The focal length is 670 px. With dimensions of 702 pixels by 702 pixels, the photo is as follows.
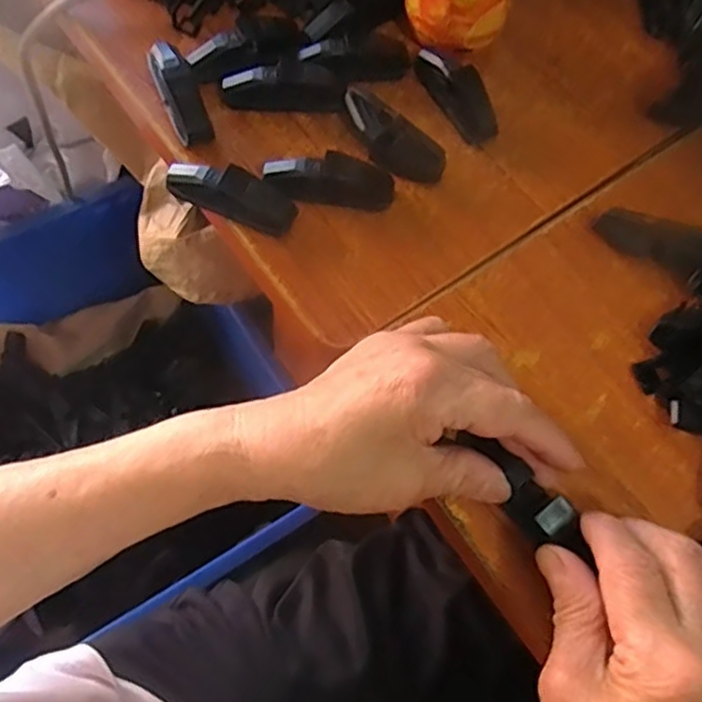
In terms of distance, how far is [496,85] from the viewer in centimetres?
43.9

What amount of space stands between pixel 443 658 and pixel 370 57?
366 mm

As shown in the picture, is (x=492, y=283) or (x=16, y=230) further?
(x=16, y=230)

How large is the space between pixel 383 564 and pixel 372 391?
168 millimetres

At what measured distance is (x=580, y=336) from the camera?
374 millimetres

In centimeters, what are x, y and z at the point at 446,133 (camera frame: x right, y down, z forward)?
(6.0, -13.6, 42.1)

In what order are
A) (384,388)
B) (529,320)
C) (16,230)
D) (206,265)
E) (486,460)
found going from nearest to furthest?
(384,388) → (486,460) → (529,320) → (206,265) → (16,230)

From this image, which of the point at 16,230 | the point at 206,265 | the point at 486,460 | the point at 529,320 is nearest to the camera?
the point at 486,460

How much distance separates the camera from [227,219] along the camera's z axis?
0.374 metres

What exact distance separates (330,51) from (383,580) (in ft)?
1.061

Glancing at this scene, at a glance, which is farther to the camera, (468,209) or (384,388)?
(468,209)

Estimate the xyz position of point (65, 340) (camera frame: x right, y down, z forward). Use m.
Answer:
(-0.354, -0.013, 0.833)

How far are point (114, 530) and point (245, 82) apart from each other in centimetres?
26.3

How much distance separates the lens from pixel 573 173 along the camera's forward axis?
1.368ft

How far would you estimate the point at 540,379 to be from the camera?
0.361m

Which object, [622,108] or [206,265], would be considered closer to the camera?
[622,108]

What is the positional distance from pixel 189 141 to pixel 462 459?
23.9 cm

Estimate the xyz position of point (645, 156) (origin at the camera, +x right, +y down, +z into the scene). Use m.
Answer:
(0.188, -0.124, 0.430)

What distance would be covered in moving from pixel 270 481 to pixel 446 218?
0.633 feet

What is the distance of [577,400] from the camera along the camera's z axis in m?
0.359

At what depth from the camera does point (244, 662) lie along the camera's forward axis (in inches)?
14.62

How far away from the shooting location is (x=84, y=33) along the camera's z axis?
433 millimetres

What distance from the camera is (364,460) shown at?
28.3 cm
